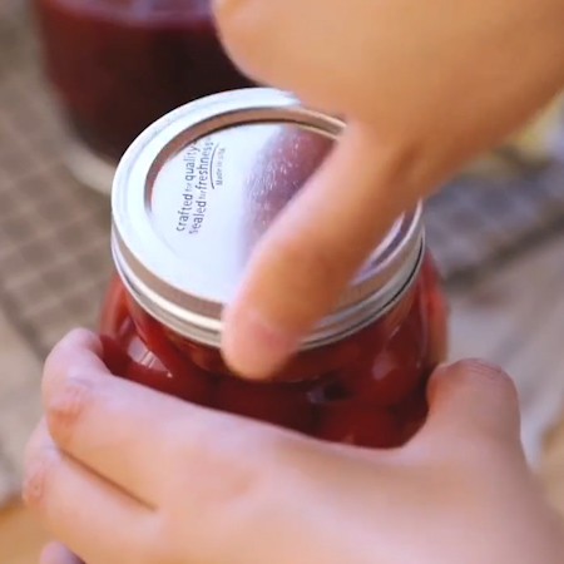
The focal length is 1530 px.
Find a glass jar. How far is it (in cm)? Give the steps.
Position in the image: (207, 257)
Opposite edges: (132, 147), (415, 430)
Apparent size = sqrt((415 - 132)**2 + (430 - 147)**2) = 400 px
Physical size ~ 9.2 cm
Distance = focal length * physical size / apparent size = 1530 * 9.2 / 400 = 35.2 cm
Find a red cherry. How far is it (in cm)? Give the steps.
Position in the image: (267, 402)
Opposite edges: (217, 391), (312, 414)
Apparent size = sqrt((312 - 217)**2 + (414 - 391)**2) = 98 px
Physical size ~ 2.2 cm
Distance = focal length * physical size / apparent size = 1530 * 2.2 / 98 = 34.3 cm
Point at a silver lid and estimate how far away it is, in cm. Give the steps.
Position in the image: (229, 208)
Opposite edges: (114, 181), (420, 258)
Apparent size = sqrt((420 - 114)**2 + (258 - 181)**2) = 316 px
Physical size ~ 7.3 cm
Distance = focal length * physical size / apparent size = 1530 * 7.3 / 316 = 35.3 cm
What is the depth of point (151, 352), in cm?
35.4
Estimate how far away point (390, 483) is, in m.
0.319
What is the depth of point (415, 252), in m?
0.351
